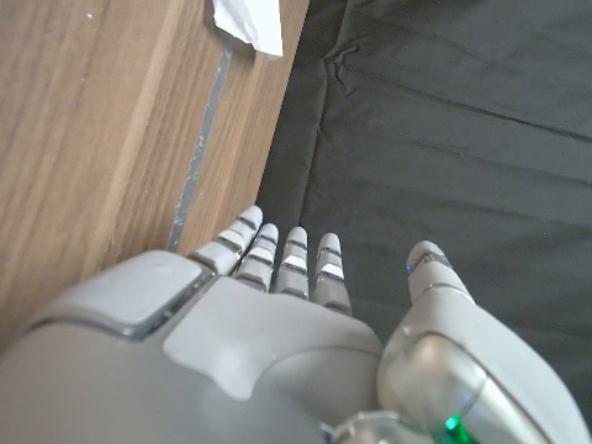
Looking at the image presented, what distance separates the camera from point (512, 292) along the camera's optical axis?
495 millimetres

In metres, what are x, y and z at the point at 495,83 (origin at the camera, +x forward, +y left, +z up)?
(0.516, -0.392, 0.251)

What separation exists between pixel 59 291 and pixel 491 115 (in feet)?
2.17

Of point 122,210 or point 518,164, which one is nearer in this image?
point 122,210

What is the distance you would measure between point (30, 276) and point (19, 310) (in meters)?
0.01

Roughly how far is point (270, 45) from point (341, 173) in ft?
0.91

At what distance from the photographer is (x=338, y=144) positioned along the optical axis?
1.686ft

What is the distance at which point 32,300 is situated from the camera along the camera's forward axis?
125 mm

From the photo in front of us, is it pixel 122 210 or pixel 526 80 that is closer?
pixel 122 210

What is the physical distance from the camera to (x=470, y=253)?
500 millimetres

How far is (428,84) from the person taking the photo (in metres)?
0.52

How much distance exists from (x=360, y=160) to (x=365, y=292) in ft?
0.75

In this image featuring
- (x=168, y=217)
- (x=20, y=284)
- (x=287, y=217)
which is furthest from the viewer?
(x=287, y=217)

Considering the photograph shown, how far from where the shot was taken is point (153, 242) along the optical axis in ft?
0.68

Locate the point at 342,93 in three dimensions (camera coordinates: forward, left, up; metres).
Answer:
(0.519, -0.090, 0.224)

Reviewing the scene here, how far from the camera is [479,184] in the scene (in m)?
0.51

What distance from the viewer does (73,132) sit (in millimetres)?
126

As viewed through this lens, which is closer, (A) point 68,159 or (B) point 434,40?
(A) point 68,159

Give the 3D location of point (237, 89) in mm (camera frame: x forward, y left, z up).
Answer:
(291, 58, 125)

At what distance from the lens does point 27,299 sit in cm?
12.3

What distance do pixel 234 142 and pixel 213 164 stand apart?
0.178 ft

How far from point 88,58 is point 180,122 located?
0.264 ft

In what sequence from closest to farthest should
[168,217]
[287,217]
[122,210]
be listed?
[122,210] < [168,217] < [287,217]
